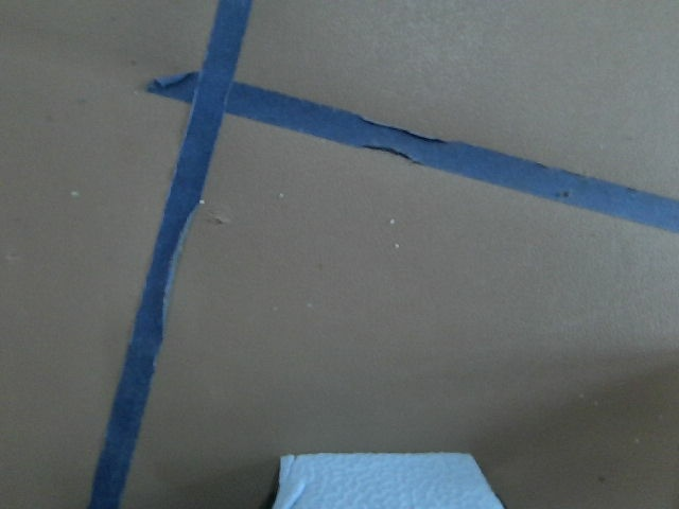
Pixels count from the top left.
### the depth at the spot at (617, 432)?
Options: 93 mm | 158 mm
158 mm

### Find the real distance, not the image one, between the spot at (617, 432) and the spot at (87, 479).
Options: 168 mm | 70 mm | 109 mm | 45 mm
168 mm

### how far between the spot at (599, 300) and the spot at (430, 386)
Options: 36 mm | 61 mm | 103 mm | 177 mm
61 mm

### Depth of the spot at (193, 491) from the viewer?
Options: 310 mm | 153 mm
153 mm

